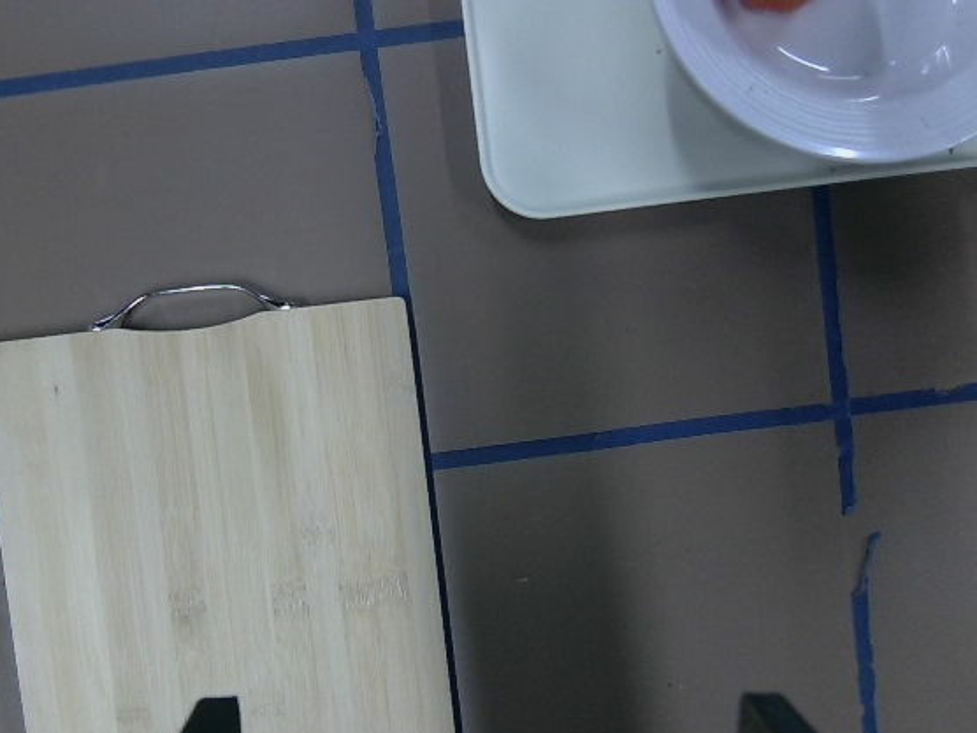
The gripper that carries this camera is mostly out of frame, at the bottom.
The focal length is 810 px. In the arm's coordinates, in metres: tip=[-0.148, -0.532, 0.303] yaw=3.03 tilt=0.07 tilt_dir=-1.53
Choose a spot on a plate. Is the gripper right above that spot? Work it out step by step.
Plate: pixel (849, 79)
Spot straight below the gripper: (447, 502)
Error right in the image ≈ 0.227 m
Error up in the image ≈ 0.235 m
Image right, in the arm's axes = (cos(yaw), sin(yaw)) = (cos(3.03), sin(3.03)) = (-0.994, 0.111)
Image up, in the arm's axes = (-sin(yaw), cos(yaw)) = (-0.111, -0.994)
Move = error right × image right + error up × image up = 0.227 × (-0.994, 0.111) + 0.235 × (-0.111, -0.994) = (-0.252, -0.208) m
Goal = tip + move = (-0.148, -0.532) + (-0.252, -0.208) = (-0.400, -0.740) m
Length of the move = √((-0.252)² + (-0.208)²) = 0.327 m
Lined up (within 0.02 m)? 0.327 ≥ 0.02, so no
